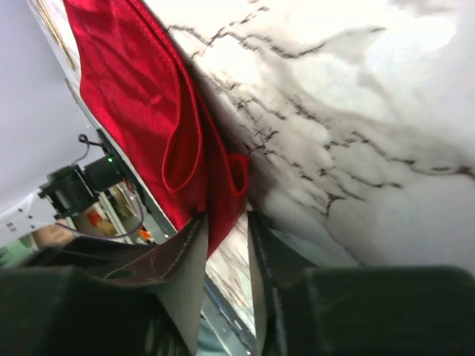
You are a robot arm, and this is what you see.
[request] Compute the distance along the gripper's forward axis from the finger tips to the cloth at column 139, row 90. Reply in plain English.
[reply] The cloth lies ahead of the gripper tips, along the gripper axis, by 9.3 centimeters.
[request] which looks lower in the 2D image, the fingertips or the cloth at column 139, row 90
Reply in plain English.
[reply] The fingertips are lower in the 2D image.
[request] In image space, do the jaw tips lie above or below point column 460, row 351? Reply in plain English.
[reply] In the photo, the jaw tips are above point column 460, row 351.
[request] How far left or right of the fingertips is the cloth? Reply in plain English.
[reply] Measured left/right from the fingertips, the cloth sits 6.2 centimeters left.
